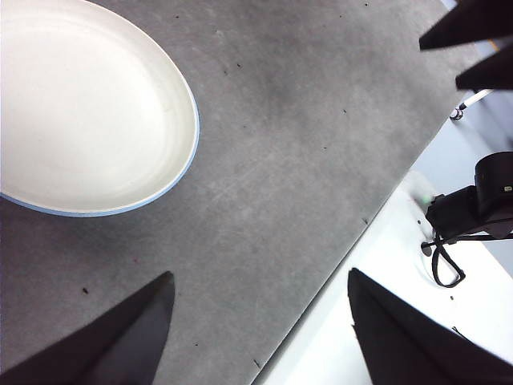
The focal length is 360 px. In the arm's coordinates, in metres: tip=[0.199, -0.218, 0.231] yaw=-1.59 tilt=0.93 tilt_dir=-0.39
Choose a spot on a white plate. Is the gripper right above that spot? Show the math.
White plate: pixel (100, 120)
Where the gripper would land: (150, 341)
Error right in the image ≈ -0.071 m
Error up in the image ≈ 0.177 m
Image right, in the arm's axes = (cos(yaw), sin(yaw)) = (cos(-1.59), sin(-1.59)) = (-0.019, -1.000)
Image up, in the arm's axes = (-sin(yaw), cos(yaw)) = (1.000, -0.019)
Move = error right · image right + error up · image up = -0.071 · (-0.019, -1.000) + 0.177 · (1.000, -0.019) = (0.178, 0.068) m
New position = tip + move = (0.199, -0.218) + (0.178, 0.068) = (0.377, -0.150) m
Length of the move = √(0.178² + 0.068²) = 0.191 m
Lined up (within 0.02 m)? 0.191 ≥ 0.02, so no
